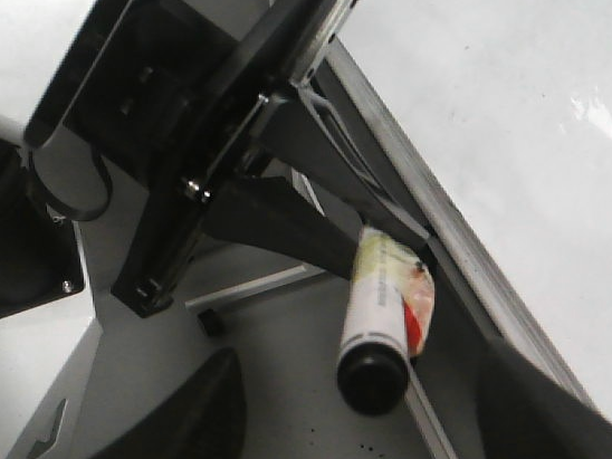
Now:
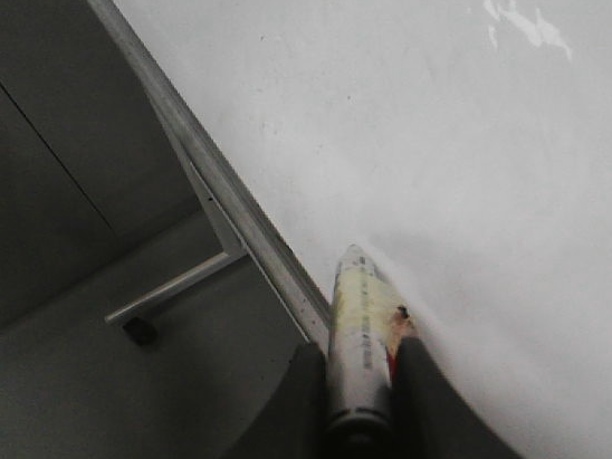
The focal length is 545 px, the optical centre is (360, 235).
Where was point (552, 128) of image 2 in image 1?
out of view
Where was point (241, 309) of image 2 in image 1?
[307, 323]
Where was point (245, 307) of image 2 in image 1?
[310, 321]
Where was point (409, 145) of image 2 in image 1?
[595, 134]
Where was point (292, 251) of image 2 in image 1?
[461, 215]
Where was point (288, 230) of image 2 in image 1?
[461, 198]
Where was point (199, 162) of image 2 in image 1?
[383, 141]
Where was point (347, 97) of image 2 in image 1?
[542, 95]
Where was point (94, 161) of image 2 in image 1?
hidden
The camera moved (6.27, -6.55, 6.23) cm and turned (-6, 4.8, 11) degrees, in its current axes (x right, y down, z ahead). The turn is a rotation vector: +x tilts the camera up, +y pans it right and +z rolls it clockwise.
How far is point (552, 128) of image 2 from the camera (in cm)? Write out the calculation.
Match in image 1: out of view, so can't triangulate
Depth ≈ 18.1 cm
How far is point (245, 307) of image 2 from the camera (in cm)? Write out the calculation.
Match in image 1: (310, 321)
Lens distortion: small
Without the rotation = (310, 321) rotated by (6, -4.8, -11) degrees = (277, 276)
Shift in x = 277 − 245 = 32 px
Pixels from centre = 277 − 360 = -83 px
Depth = (focal length × move right − pixels from centre × move ahead) / shift = (545 × 6.27 − (-83) × 6.23) / 32 = (3417.15 − (-517.09)) / 32 = 3934.24 / 32 = 122.9 cm
